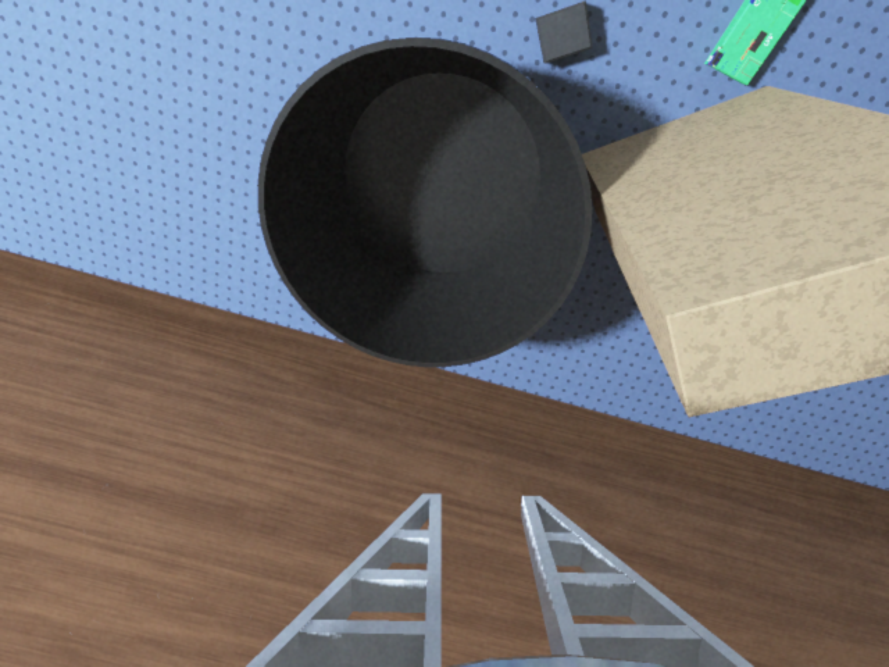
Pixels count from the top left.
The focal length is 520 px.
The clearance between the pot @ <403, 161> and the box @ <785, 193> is 6 millimetres.
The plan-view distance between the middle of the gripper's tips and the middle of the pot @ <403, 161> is 45 millimetres.
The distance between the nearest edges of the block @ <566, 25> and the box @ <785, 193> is 63 millimetres.
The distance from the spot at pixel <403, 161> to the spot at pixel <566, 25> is 135 millimetres.
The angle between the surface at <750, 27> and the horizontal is 0°.
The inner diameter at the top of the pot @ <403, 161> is 180 millimetres.
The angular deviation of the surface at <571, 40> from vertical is 90°.
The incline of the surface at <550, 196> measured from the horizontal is 72°.
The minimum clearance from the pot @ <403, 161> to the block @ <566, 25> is 23 millimetres.
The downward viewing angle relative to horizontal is 59°.
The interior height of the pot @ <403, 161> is 102 millimetres.
